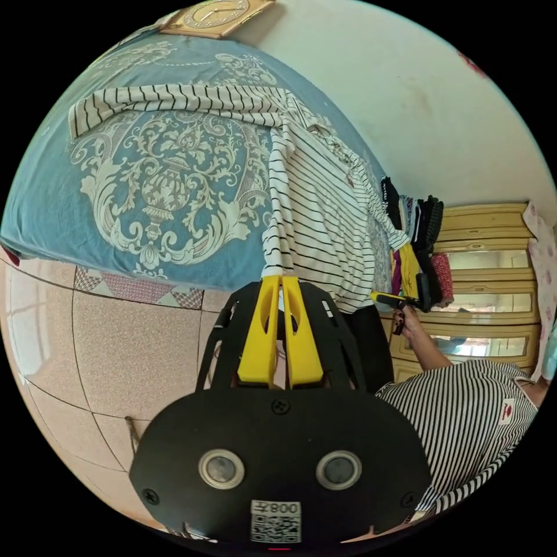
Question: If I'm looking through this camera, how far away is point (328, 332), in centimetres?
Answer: 8 cm

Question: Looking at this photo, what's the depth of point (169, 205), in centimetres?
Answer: 17 cm

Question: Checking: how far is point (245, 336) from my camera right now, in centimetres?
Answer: 8 cm

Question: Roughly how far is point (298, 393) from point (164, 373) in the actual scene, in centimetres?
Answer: 83 cm

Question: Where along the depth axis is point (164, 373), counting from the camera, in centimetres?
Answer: 56 cm

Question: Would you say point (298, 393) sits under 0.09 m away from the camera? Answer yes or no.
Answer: yes

